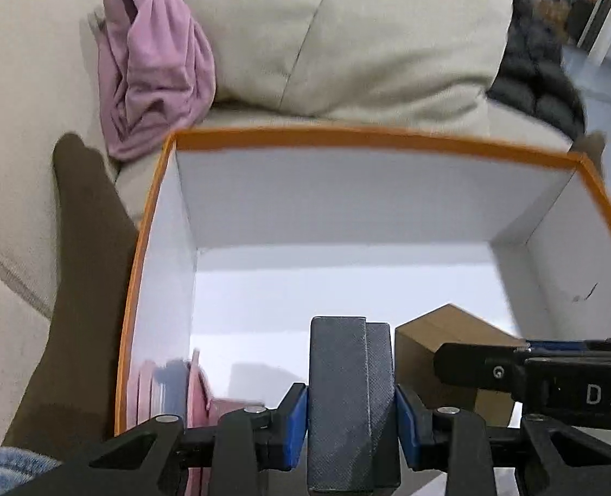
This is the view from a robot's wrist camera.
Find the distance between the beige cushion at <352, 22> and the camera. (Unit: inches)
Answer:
15.3 inches
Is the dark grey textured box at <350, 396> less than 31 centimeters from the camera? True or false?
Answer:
True
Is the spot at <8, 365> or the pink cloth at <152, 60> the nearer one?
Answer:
The spot at <8, 365>
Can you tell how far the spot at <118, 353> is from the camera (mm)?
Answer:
238 millimeters
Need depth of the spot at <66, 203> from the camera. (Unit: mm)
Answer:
295 millimeters
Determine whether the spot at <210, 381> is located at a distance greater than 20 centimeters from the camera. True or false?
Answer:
True
